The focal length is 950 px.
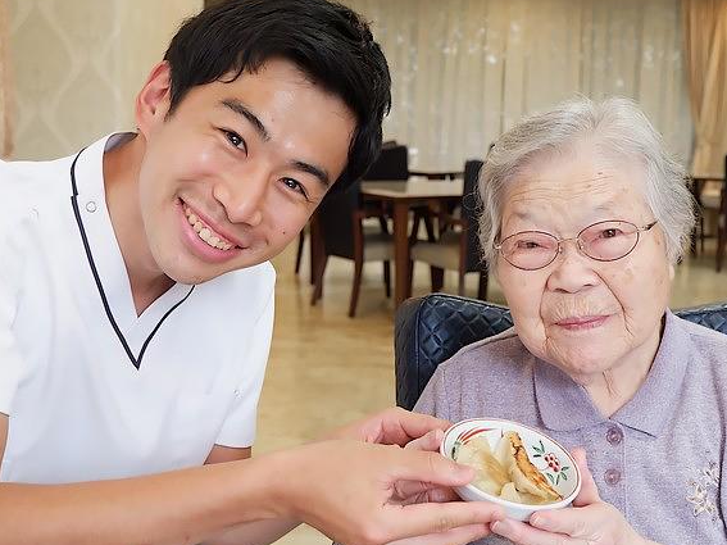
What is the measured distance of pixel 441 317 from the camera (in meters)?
1.72

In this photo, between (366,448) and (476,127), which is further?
(476,127)

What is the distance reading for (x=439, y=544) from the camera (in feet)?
3.41

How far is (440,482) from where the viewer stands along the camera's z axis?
103 cm

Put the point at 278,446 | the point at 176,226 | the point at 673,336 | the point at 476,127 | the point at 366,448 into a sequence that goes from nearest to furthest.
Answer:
the point at 366,448
the point at 176,226
the point at 673,336
the point at 278,446
the point at 476,127

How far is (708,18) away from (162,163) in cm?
1206

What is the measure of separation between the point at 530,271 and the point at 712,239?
33.6ft

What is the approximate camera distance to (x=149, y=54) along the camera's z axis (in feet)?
16.8

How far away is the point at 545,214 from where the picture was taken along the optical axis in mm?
1402

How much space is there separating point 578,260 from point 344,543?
0.58 metres

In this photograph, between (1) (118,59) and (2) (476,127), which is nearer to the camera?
(1) (118,59)

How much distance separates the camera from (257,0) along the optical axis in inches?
49.3

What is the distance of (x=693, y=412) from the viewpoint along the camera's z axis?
4.61 feet

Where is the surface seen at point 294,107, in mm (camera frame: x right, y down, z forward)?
(-87, -208, 1191)

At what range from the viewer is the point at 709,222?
1121cm

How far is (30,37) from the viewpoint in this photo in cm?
446

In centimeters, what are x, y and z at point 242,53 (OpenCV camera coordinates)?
(-15, -28, 121)

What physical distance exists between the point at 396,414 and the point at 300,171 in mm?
375

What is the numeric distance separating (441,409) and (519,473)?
0.42 m

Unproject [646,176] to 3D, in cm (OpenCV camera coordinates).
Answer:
(42, -14, 141)

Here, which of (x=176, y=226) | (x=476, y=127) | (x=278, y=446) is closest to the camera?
(x=176, y=226)

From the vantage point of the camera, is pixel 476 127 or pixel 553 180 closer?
pixel 553 180

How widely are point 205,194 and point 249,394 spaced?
404mm
